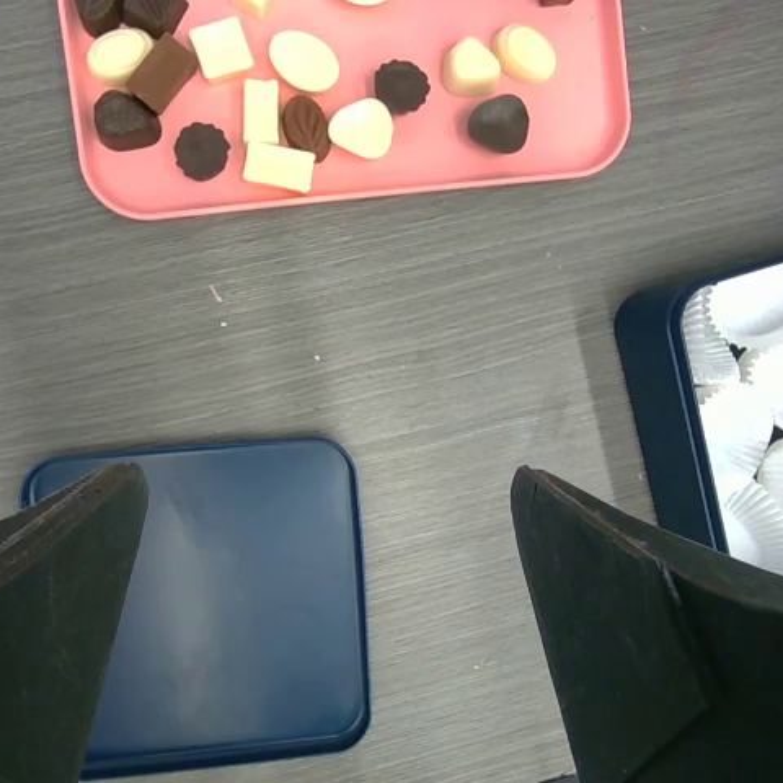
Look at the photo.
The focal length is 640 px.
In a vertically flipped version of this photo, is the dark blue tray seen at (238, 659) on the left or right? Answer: left
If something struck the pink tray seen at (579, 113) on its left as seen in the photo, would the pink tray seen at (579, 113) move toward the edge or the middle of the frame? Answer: the edge
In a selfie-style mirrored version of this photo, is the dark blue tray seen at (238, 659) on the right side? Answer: yes
